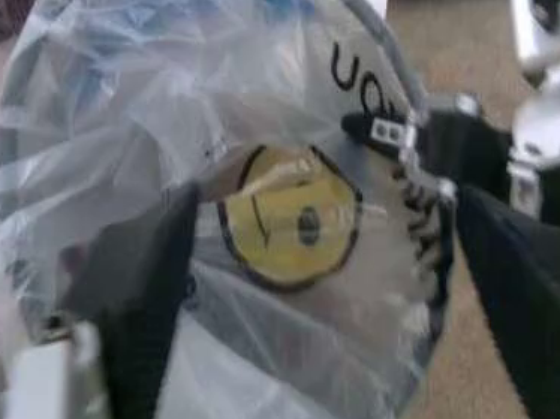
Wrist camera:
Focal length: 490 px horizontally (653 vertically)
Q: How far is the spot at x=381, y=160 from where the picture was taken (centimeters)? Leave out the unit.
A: 29.3
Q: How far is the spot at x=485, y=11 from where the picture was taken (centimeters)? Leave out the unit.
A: 108.5
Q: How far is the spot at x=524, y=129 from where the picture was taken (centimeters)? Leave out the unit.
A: 23.2
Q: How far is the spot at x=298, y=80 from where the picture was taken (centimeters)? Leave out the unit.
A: 30.1
